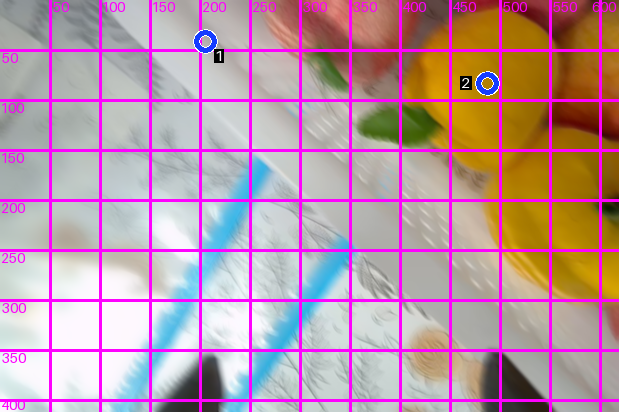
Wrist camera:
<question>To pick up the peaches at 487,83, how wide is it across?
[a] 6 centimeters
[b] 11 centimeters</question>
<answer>[a]</answer>
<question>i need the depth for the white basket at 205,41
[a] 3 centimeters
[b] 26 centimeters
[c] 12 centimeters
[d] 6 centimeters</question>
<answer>[c]</answer>
